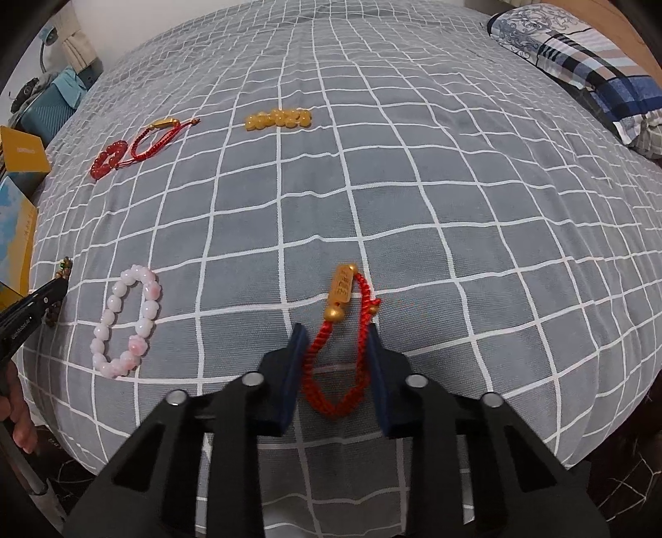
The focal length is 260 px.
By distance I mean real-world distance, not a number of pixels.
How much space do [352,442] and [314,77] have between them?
1.097ft

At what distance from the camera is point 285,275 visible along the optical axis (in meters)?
0.135

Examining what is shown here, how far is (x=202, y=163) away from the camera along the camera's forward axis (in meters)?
0.179

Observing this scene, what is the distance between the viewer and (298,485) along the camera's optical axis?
8.8cm

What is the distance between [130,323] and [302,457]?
13.3 cm

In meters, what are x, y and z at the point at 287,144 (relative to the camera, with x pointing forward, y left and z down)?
(0.181, 0.040, -0.098)

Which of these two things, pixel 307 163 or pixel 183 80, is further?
pixel 183 80

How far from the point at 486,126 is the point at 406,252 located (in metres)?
0.182

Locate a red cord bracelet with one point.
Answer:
(343, 344)

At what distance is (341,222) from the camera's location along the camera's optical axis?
0.151 m

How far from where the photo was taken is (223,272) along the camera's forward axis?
13.7 centimetres

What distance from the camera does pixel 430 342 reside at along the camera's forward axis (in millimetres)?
117

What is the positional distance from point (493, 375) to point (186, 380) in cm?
15.7

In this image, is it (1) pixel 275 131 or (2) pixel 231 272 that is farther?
(1) pixel 275 131

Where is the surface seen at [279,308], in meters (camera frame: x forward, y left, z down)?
(0.124, 0.030, 0.019)

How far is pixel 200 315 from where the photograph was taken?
0.123 metres

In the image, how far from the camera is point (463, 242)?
0.466ft

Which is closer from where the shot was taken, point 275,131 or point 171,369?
point 171,369
